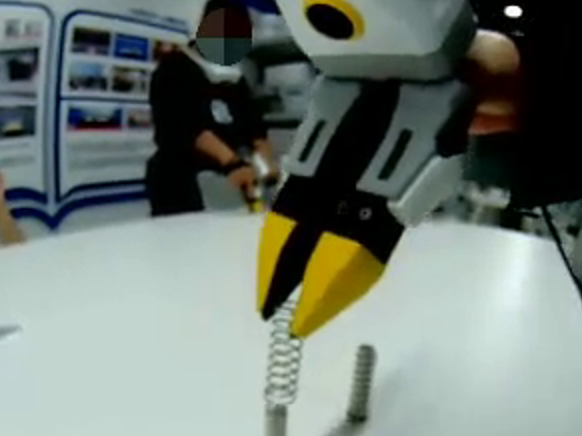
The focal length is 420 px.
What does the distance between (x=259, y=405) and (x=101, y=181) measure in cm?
227.5

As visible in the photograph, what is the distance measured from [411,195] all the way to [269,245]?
69 mm

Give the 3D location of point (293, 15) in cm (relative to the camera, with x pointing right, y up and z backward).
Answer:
(0.1, 9.2, -17.6)

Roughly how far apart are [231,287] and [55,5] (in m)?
2.15

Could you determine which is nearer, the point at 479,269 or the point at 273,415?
the point at 273,415

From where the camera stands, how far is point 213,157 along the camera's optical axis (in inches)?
57.18

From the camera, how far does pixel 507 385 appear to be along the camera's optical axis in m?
0.33

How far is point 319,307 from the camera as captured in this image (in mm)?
170

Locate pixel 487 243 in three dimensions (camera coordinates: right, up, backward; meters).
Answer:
(0.574, -0.051, -1.157)

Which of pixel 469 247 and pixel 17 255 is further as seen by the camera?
pixel 469 247

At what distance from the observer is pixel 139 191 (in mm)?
2498

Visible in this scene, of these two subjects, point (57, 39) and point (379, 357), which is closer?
point (379, 357)

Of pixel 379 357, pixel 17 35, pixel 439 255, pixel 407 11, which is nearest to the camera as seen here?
pixel 407 11

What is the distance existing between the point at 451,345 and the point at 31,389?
415 mm

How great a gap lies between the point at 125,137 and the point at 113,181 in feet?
0.90

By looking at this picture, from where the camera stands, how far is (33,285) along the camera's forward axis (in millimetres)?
567

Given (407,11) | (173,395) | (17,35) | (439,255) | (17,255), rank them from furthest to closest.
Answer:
(17,35) > (439,255) > (17,255) > (173,395) > (407,11)

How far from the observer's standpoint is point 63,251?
2.662 feet

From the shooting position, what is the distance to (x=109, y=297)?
52.7 centimetres

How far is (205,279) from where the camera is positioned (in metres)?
0.62

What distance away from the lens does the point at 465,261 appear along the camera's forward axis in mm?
872

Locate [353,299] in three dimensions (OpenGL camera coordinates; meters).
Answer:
(0.026, -0.034, -0.174)

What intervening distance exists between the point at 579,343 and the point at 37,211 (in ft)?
7.58
